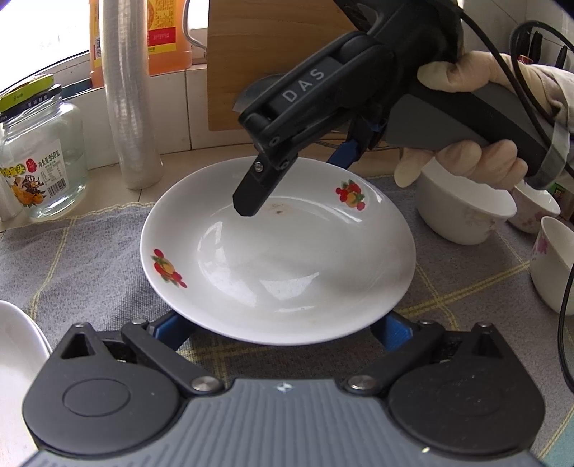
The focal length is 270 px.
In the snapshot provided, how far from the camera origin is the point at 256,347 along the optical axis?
0.454ft

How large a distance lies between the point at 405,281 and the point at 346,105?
0.092 m

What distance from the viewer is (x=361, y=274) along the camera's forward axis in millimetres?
164

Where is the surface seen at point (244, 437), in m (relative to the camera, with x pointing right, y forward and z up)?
(-0.008, 0.044, -0.040)

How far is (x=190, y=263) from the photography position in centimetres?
16.5

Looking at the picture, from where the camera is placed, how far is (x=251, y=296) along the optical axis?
0.507 ft

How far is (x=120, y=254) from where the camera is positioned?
0.178 metres

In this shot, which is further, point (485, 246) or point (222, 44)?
point (485, 246)

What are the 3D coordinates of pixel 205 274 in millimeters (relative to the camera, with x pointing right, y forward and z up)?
(-50, 163, -20)

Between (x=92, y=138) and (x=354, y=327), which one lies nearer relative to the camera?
(x=354, y=327)

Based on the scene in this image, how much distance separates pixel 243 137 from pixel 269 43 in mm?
147

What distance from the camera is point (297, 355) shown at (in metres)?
0.138

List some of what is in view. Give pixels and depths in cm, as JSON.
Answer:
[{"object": "grey cloth", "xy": [83, 252], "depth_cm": 17.9}, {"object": "bowl", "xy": [463, 212], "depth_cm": 17.6}, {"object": "plate", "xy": [283, 259], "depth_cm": 17.9}]

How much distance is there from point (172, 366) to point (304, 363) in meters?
0.085

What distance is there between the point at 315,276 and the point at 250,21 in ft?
0.792

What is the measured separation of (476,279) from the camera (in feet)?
0.607

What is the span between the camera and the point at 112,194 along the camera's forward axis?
0.801ft

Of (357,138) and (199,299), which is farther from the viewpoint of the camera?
(357,138)
